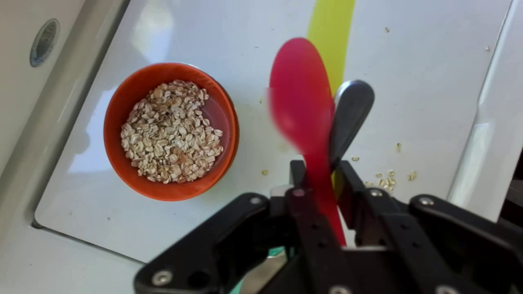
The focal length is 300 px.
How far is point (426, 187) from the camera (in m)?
0.38
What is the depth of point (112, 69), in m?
0.33
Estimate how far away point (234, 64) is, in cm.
34.1
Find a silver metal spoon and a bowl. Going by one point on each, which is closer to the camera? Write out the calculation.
Silver metal spoon: pixel (353, 110), depth ≈ 15.7 cm
Bowl: pixel (171, 130), depth ≈ 29.5 cm
Comparison: 15.7 < 29.5
Answer: silver metal spoon
